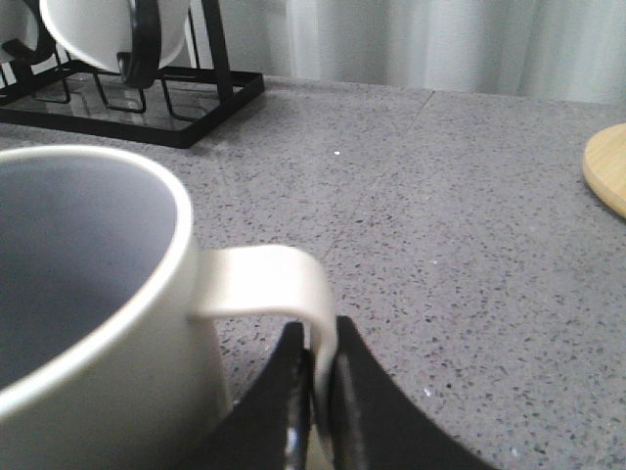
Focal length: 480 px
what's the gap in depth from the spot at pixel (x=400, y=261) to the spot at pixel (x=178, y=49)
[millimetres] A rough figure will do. 94 mm
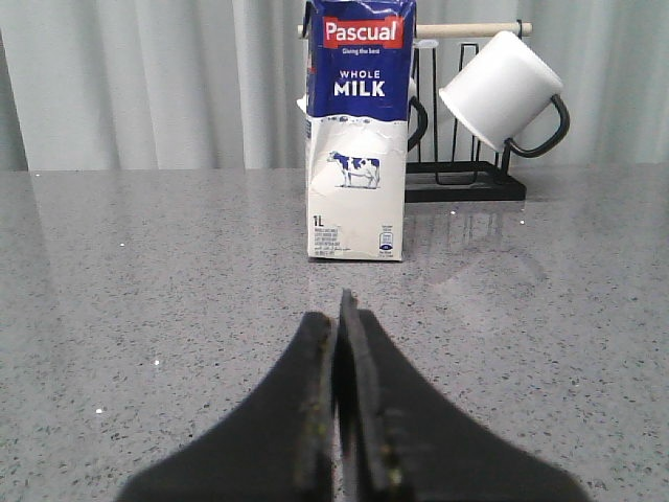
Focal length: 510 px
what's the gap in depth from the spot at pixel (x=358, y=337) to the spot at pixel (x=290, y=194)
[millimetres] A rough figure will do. 486 mm
